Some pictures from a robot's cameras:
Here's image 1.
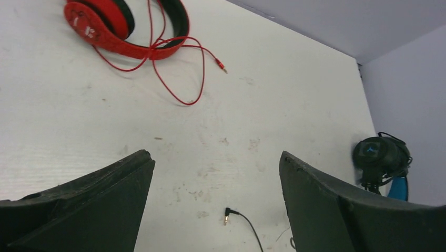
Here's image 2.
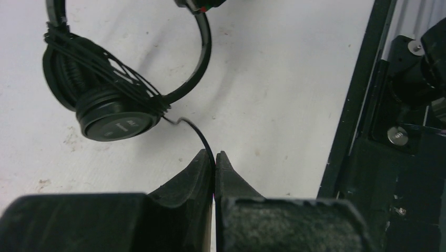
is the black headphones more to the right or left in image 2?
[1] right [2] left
2
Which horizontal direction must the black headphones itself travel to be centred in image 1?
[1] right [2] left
2
